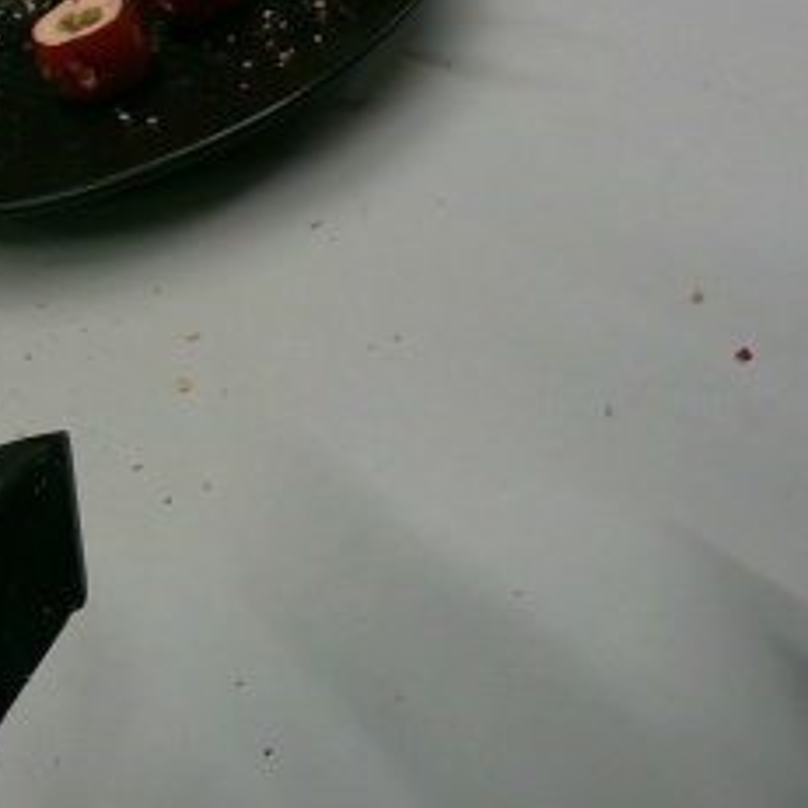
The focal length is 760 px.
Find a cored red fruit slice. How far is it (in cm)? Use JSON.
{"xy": [89, 40], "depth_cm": 19.6}
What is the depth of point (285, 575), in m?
0.128
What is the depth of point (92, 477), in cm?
14.7
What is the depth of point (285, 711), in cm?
11.5
